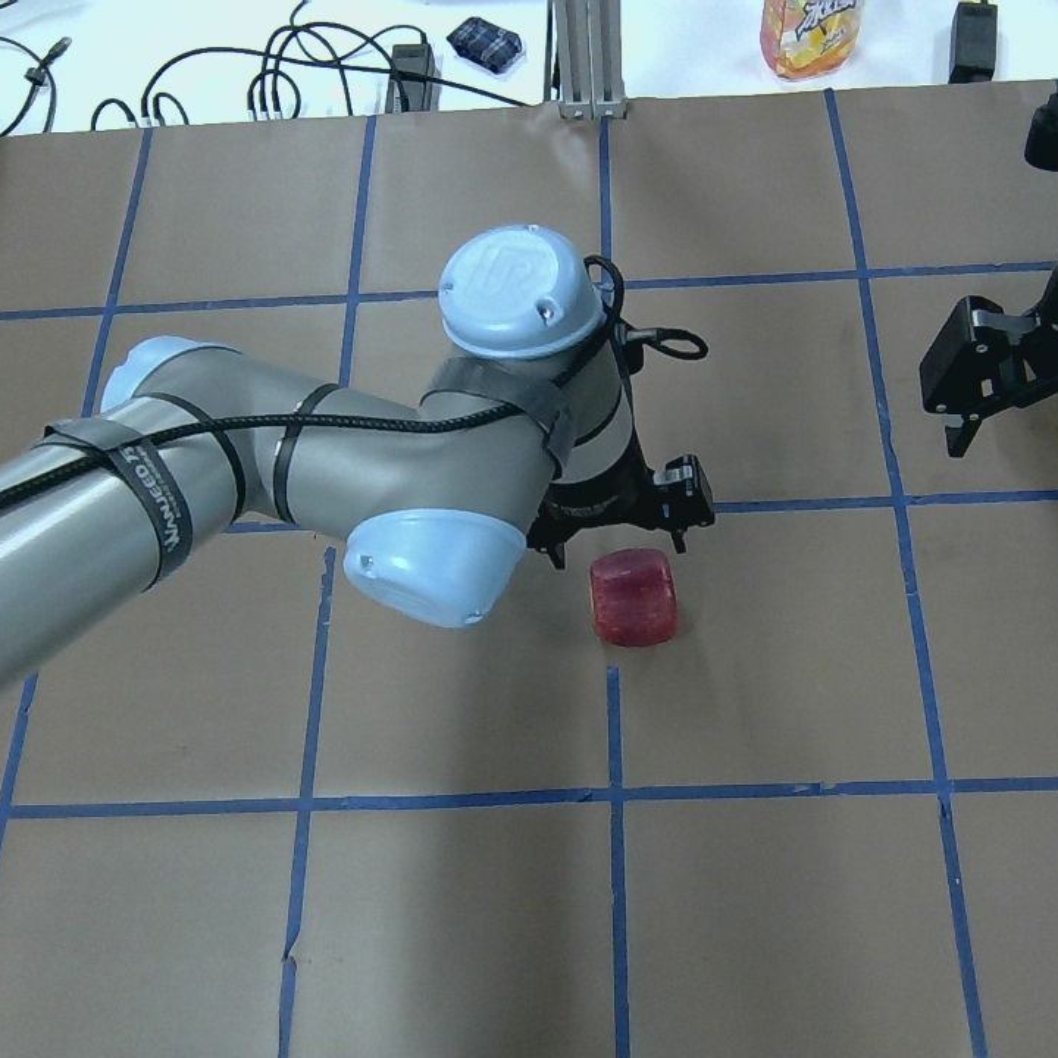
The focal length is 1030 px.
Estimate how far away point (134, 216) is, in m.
1.049
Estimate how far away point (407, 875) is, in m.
0.768
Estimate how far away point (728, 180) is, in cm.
102.9
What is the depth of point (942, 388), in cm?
50.2
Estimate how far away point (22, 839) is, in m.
0.797
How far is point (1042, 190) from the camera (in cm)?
99.7
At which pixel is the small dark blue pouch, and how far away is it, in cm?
(494, 47), 120.2 cm
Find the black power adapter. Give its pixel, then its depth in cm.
(973, 27), 117.4 cm
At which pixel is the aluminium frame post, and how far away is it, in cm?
(587, 34), 97.2 cm
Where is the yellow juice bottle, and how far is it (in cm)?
(800, 38), 113.9 cm
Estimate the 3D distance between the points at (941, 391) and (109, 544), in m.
0.384
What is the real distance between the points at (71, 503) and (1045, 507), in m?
0.747
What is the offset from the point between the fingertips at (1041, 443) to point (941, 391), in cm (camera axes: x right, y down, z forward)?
-7.3, -2.1, -5.3
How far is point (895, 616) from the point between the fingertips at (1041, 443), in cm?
29.6
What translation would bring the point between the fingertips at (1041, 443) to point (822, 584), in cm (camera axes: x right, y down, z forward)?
-5.3, 9.2, 28.7
